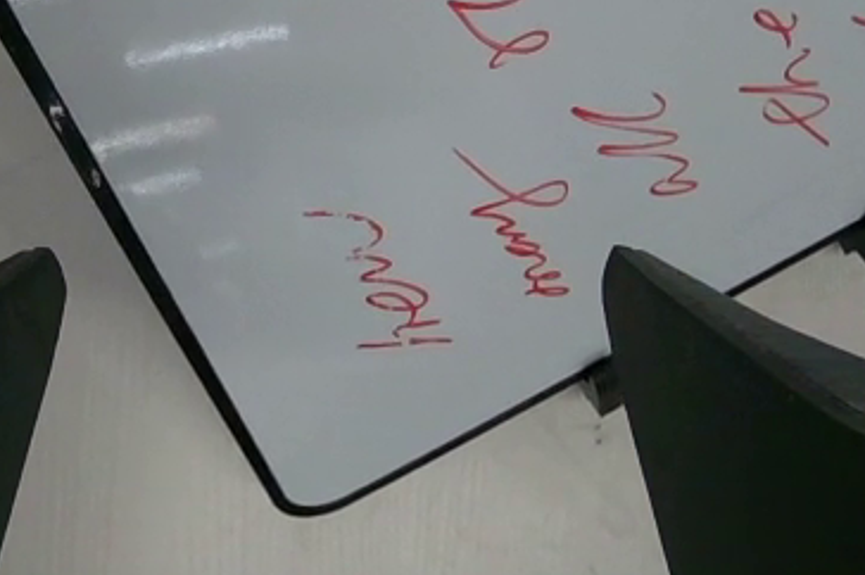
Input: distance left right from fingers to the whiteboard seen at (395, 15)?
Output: 1.7 centimetres right
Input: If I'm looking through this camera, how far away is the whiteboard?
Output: 25.7 centimetres
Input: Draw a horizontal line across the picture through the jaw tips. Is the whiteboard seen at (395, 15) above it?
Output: yes
